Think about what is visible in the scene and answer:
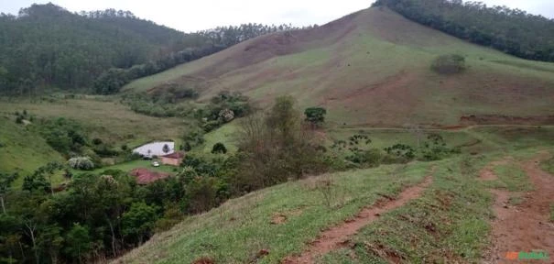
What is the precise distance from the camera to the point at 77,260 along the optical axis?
97.4ft

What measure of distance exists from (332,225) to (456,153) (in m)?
38.2

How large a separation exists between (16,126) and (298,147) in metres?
43.4

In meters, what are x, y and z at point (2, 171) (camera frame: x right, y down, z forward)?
(-27.63, 4.01, 41.66)

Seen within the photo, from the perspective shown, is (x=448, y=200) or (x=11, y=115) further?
(x=11, y=115)

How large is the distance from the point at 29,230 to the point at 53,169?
12.5 metres

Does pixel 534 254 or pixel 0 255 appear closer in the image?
pixel 534 254

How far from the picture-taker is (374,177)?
2383 cm

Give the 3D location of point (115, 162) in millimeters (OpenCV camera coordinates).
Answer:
(-21595, 4110, 55500)

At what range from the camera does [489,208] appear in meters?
18.5

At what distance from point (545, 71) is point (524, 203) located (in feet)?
232

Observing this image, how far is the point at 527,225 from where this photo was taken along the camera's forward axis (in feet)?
54.3

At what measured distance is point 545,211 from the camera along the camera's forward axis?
62.1 ft

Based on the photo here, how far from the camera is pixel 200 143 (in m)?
63.9

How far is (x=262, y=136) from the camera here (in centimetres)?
4325

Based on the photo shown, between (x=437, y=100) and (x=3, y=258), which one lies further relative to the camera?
(x=437, y=100)

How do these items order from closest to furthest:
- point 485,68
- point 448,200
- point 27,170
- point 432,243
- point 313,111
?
point 432,243 < point 448,200 < point 27,170 < point 313,111 < point 485,68

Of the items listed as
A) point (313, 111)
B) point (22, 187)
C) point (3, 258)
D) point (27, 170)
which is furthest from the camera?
point (313, 111)

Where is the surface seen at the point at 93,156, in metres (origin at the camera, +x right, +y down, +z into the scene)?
(-23.90, 3.17, 54.06)

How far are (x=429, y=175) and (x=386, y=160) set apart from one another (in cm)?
1719

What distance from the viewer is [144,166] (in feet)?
175

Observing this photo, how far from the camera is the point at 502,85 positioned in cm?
7200

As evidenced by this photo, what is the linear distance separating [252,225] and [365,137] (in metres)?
46.5
